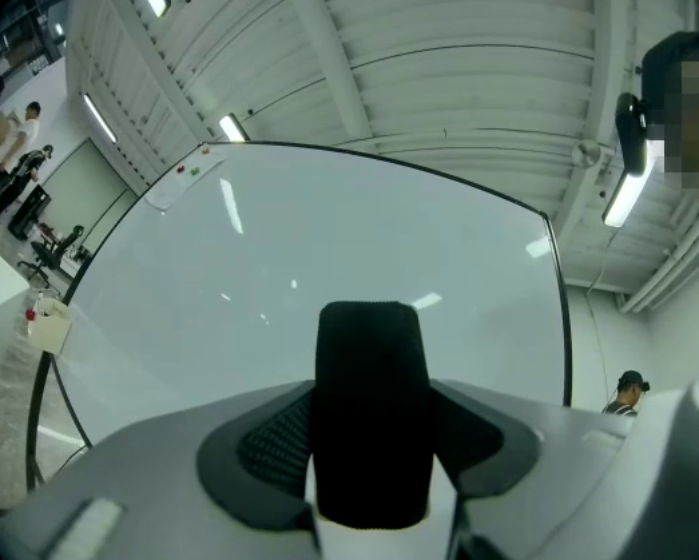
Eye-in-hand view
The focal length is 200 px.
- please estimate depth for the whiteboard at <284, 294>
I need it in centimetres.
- approx. 28.2 cm
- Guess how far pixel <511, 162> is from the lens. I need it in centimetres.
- approx. 102.4 cm
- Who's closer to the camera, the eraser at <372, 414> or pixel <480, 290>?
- the eraser at <372, 414>
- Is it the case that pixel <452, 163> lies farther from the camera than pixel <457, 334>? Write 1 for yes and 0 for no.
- 1
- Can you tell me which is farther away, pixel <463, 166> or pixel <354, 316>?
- pixel <463, 166>
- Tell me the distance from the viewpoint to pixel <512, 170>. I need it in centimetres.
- approx. 106.2 cm
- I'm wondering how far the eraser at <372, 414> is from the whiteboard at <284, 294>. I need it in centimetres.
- approx. 22.4 cm
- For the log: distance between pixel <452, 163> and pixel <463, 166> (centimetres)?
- approx. 8.2 cm
